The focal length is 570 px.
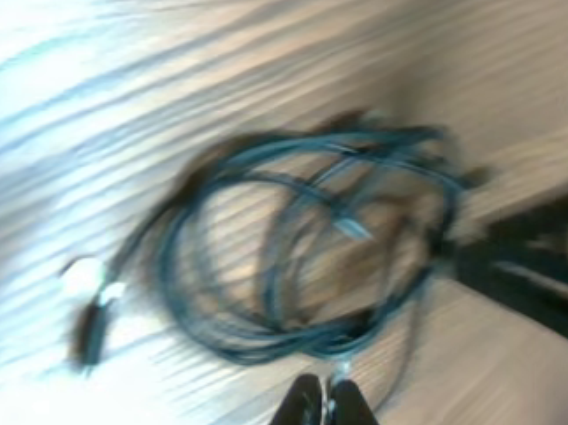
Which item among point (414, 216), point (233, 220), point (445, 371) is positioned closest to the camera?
point (233, 220)

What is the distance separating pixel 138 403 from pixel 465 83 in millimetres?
261

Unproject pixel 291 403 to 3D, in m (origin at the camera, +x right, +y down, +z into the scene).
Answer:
(0.001, 0.027, 0.082)

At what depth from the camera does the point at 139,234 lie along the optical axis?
25.4 cm

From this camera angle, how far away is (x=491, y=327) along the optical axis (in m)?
0.413

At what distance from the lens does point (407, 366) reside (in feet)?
1.205

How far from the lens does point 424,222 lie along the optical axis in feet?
1.158

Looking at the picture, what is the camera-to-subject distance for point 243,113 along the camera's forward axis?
0.271 meters

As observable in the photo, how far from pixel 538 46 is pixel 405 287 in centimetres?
19.7

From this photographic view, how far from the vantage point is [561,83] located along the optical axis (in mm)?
409

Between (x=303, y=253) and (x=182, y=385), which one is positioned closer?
(x=182, y=385)

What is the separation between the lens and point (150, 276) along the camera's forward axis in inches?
10.25

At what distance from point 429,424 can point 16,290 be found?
28.4 centimetres

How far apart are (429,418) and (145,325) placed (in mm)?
226

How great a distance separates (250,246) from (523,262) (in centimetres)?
12.9

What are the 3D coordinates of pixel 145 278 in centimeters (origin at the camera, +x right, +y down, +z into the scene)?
(-6.1, 2.9, 25.9)

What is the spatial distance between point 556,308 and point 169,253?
0.164 metres

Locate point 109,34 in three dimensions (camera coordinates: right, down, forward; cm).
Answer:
(-6.9, -7.1, 23.2)

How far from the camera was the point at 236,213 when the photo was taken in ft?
0.915

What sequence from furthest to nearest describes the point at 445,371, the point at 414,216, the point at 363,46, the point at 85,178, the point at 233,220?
the point at 445,371 > the point at 414,216 > the point at 363,46 > the point at 233,220 > the point at 85,178

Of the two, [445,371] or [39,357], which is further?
[445,371]

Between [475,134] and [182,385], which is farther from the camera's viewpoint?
[475,134]

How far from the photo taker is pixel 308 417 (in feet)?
0.252
